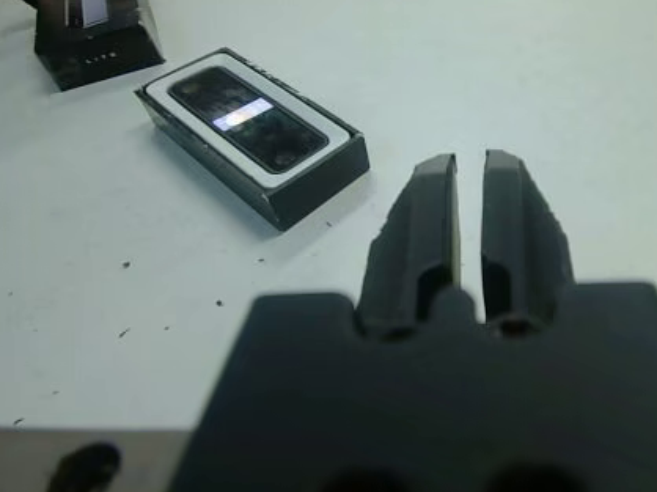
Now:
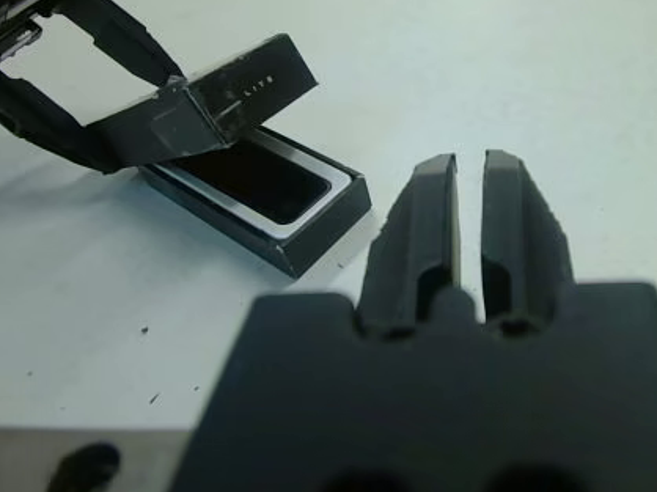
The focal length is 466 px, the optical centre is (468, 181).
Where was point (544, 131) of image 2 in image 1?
[563, 109]
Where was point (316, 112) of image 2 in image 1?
[329, 68]
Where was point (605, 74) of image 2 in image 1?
[638, 57]
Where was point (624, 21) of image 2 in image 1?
out of view
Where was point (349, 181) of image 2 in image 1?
[347, 138]
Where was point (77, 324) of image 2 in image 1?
[61, 251]
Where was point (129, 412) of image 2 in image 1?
[96, 343]
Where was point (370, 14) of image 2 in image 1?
out of view
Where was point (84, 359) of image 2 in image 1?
[61, 285]
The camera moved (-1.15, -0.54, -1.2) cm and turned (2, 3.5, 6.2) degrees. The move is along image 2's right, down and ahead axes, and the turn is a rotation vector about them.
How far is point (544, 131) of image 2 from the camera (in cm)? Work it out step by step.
Same point in image 1: (563, 109)
Lens distortion: small
Corrected for the turn = (563, 109) rotated by (-2, -3.5, -6.2) degrees = (526, 118)
Disparity in x = 526 - 544 = -18 px
Pixels from centre = 526 - 468 = 58 px
Depth = (focal length * move right - pixels from centre * move ahead) / disparity = (466 * (-1.15) - 58 * (-1.2)) / (-18) = (-535.9 - (-69.6)) / (-18) = -466.3 / (-18) = 25.9 cm
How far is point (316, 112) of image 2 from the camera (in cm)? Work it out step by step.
Same point in image 1: (329, 68)
Lens distortion: small
Corrected for the turn = (329, 68) rotated by (-2, -3.5, -6.2) degrees = (288, 100)
Disparity in x = 288 - 316 = -28 px
Pixels from centre = 288 - 468 = -180 px
Depth = (focal length * move right - pixels from centre * move ahead) / disparity = (466 * (-1.15) - (-180) * (-1.2)) / (-28) = (-535.9 - 216) / (-28) = -751.9 / (-28) = 26.9 cm
